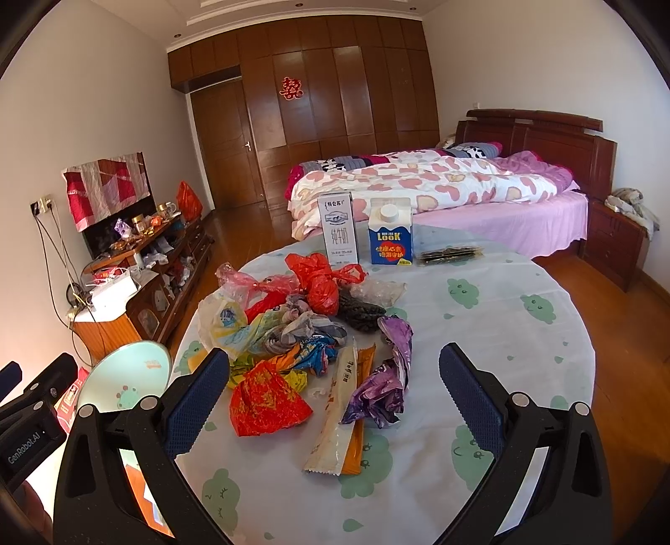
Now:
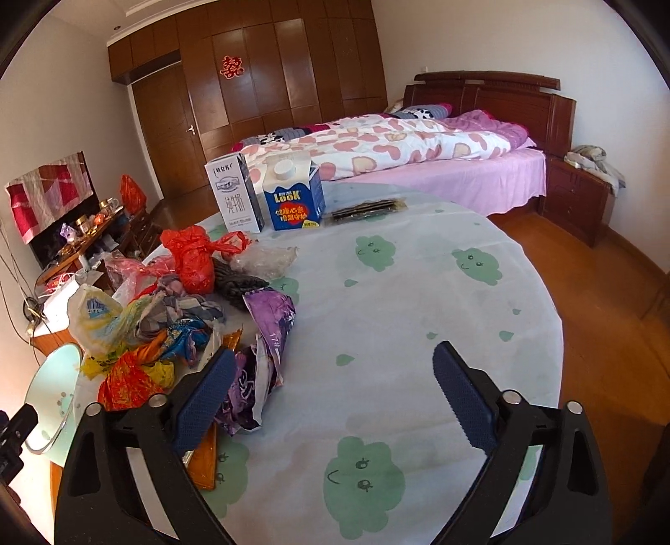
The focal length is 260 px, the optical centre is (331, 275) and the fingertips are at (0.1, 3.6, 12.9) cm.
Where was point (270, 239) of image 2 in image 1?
[372, 271]
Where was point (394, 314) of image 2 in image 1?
[484, 341]
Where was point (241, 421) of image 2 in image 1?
[388, 417]
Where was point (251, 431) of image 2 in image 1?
[392, 424]
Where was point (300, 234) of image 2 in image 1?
[398, 270]
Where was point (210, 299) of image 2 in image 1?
[335, 320]
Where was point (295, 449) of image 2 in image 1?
[425, 436]
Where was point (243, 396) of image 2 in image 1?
[397, 398]
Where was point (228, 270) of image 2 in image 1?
[349, 296]
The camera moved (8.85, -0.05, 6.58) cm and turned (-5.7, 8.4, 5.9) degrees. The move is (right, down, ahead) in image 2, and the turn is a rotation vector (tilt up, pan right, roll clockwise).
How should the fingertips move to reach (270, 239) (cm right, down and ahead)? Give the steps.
Match in image 1: (372, 271)
Lens distortion: small
With the camera's turn undone = (372, 271) rotated by (5.7, -8.4, -5.9) degrees = (332, 243)
Disparity in x = 332 - 270 = 62 px
Pixels from centre = 332 - 331 = 1 px
Depth = (focal length * move right - pixels from centre * move ahead) / disparity = (260 * 8.85 - 1 * 6.58) / 62 = (2301 - 6.58) / 62 = 2294.42 / 62 = 37.0 cm
Right of the camera ~ -8.8 cm
Down from the camera ~ -5.2 cm
From the fingertips = (right, down, depth) - fingertips = (-8.8, -5.2, 37.0) - (0.1, 3.6, 12.9) = (-8.9, -8.8, 24.1) cm
Between the fingers? no
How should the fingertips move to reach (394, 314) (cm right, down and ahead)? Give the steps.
Match in image 1: (484, 341)
Lens distortion: too large to triangulate
Depth ~ 22.0 cm
Right of the camera ~ 5.5 cm
Down from the camera ~ 3.5 cm
From the fingertips = (right, down, depth) - fingertips = (5.5, 3.5, 22.0) - (0.1, 3.6, 12.9) = (5.4, -0.1, 9.1) cm
Between the fingers? no
